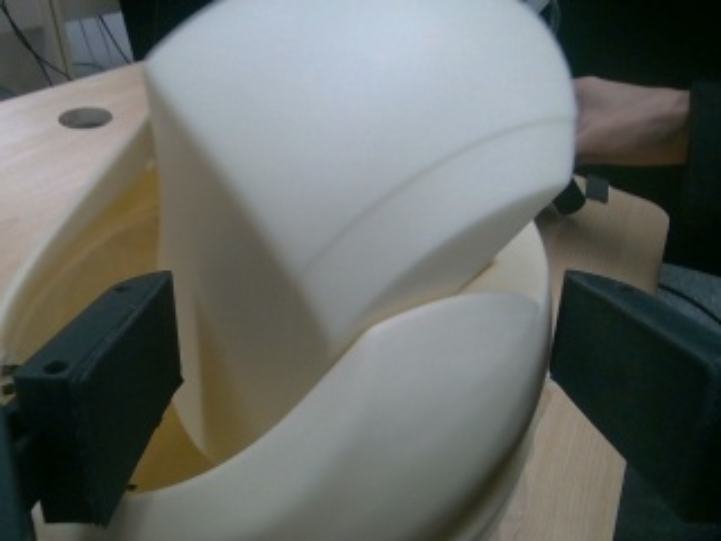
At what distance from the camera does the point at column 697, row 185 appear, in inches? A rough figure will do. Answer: 14 in
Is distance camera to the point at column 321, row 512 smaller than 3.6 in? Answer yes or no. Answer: yes
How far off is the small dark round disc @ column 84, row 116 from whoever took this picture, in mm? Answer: 455 mm
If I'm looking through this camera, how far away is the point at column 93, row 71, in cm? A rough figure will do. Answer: 171 cm
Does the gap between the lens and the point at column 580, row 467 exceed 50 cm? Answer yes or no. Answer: no
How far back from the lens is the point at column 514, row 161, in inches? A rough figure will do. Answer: 4 in
